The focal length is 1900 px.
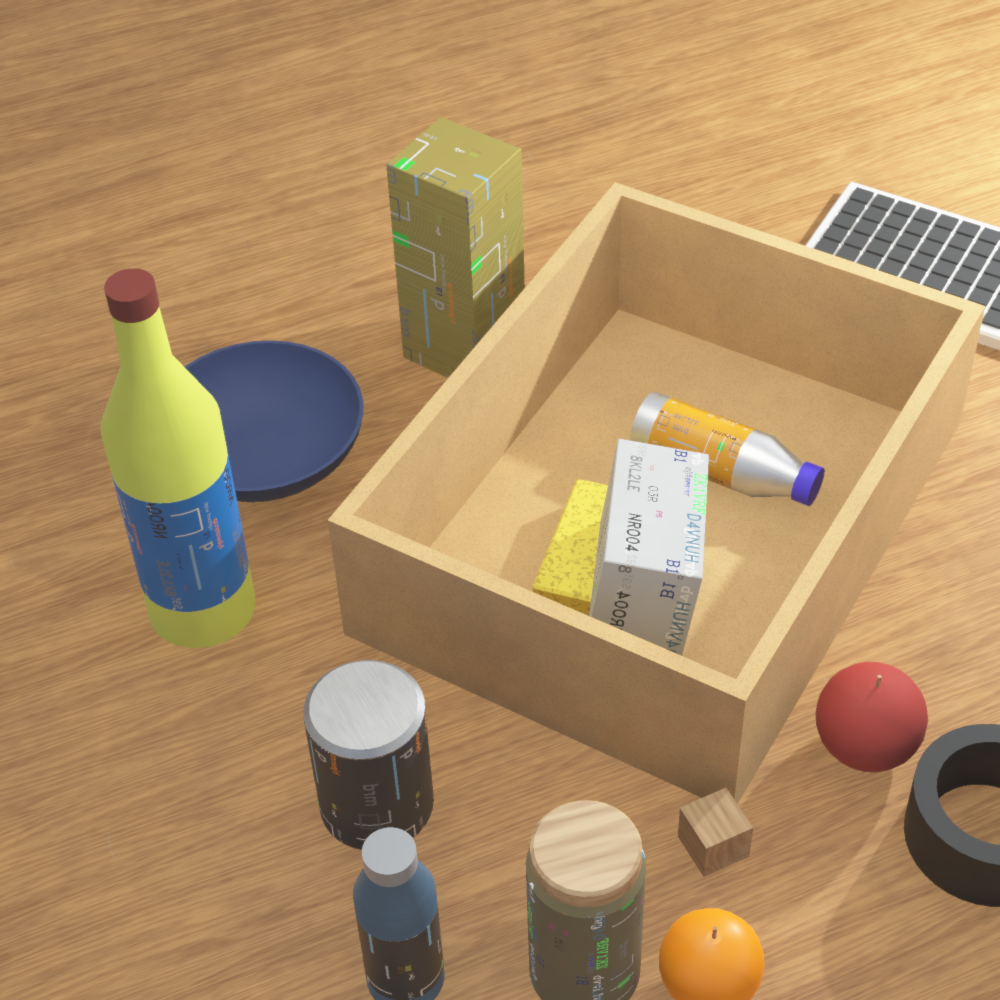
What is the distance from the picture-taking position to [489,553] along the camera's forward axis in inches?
54.04

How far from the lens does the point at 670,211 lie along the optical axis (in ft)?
4.739

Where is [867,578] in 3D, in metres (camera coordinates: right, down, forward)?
(0.260, 0.055, 1.343)

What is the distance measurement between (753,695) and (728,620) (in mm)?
180

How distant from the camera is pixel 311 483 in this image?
1.382 metres

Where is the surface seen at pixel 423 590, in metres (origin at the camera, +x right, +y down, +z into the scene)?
(-0.050, 0.059, 1.238)

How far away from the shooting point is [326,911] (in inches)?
46.53

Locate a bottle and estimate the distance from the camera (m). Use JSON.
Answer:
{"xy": [398, 920], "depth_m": 1.060}

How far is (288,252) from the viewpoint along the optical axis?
1610 mm

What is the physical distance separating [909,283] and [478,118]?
1.665 feet

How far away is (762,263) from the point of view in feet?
4.693

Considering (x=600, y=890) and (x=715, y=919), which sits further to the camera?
(x=715, y=919)

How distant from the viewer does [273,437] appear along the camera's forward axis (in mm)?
1456

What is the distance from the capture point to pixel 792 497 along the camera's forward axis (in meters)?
1.374

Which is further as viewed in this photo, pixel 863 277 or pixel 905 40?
pixel 905 40

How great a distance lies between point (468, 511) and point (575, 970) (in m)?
0.417

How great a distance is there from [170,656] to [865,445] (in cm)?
53.9

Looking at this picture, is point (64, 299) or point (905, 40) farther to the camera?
point (905, 40)
